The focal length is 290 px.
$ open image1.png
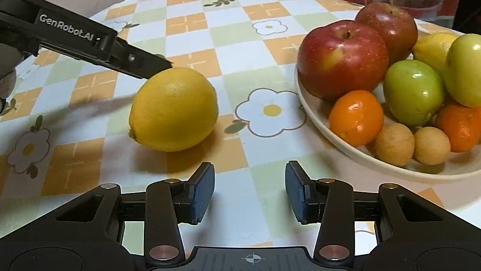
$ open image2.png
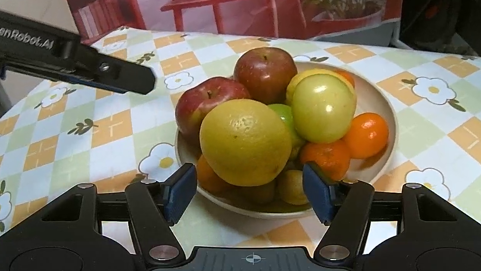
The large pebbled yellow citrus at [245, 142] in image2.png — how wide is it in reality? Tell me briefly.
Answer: About 58 millimeters, judging by the image.
